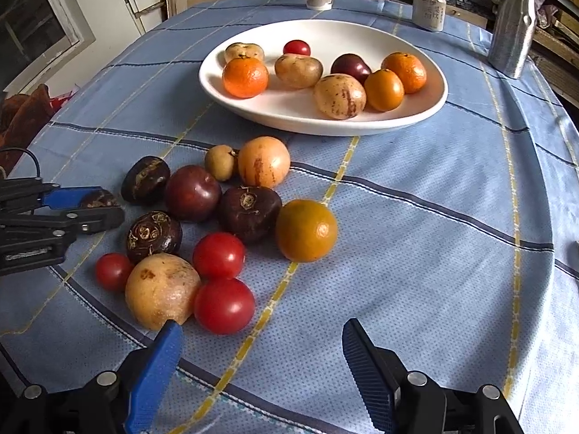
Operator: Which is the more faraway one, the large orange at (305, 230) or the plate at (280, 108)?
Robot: plate
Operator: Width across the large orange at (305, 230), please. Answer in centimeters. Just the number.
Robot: 3.5
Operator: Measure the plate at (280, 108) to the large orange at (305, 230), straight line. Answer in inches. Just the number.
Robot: 5.8
